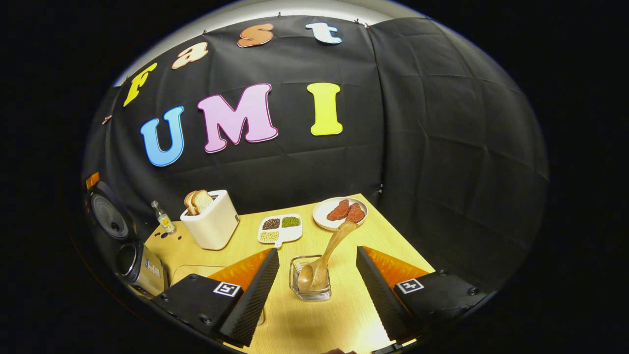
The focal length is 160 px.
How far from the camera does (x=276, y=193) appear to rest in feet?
2.508

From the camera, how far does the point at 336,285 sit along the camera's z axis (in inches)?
11.15

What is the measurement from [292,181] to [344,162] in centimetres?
29.3

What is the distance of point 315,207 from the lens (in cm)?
60.2

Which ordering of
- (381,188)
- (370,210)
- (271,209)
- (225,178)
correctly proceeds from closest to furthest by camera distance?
(370,210) → (225,178) → (271,209) → (381,188)

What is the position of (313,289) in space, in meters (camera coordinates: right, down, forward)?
(-0.003, 0.210, 0.209)

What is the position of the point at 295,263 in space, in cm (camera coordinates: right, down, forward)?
(-4.0, 19.3, 28.4)

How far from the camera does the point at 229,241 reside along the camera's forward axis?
477 millimetres

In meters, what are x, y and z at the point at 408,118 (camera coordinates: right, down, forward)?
(0.484, -0.371, 0.659)

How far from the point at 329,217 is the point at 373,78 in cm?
88.1

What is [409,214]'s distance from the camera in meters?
0.784

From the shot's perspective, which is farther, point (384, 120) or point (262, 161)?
point (384, 120)

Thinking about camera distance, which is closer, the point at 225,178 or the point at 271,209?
the point at 225,178

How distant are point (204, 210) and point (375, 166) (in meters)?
0.884

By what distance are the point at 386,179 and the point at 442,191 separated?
0.361 m

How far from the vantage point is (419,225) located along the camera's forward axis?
72.5cm

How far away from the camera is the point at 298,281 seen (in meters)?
0.244

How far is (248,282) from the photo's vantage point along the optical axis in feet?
0.251

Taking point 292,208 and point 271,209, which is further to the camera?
point 271,209

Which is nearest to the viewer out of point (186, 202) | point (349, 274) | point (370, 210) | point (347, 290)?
point (347, 290)

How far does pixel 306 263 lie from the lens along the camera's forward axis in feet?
0.942

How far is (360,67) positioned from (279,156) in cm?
73.4

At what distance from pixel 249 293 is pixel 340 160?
786 millimetres
